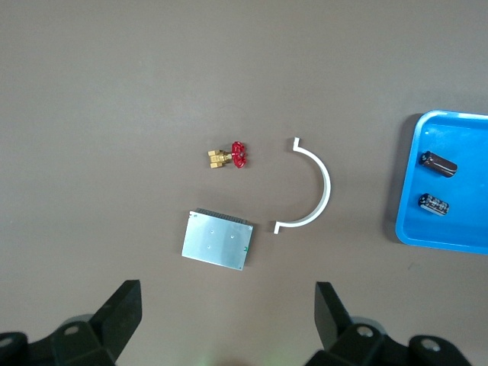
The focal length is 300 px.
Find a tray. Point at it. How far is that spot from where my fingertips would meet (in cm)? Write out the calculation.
Where the fingertips would meet: pixel (227, 297), depth ≈ 16.4 cm
Tray: pixel (454, 135), depth ≈ 57.4 cm
Forward = object depth − fingertip depth = 57.4 − 16.4 = 41.0 cm
Right of the fingertips ≈ 41.9 cm
Down from the fingertips ≈ -16.2 cm
Straight-line distance = √(forward² + right² + down²) = √(41.0² + 41.9² + (-16.2)²) = 60.8 cm
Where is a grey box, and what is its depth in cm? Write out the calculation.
Position in the image: (217, 238)
Edges: (186, 231), (249, 246)
Size in the image = √((249 − 186)² + (246 − 231)²) = 65 px
Physical size ≈ 13.1 cm
Depth = focal length × physical size / size in the image = 300 × 13.1 / 65 = 60.5 cm
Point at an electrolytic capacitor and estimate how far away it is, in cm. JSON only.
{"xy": [431, 203], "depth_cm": 56.9}
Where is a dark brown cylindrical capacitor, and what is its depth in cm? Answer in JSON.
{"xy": [431, 160], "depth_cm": 55.3}
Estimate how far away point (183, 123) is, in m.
0.60
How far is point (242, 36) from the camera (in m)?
0.57
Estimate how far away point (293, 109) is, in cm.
58.6
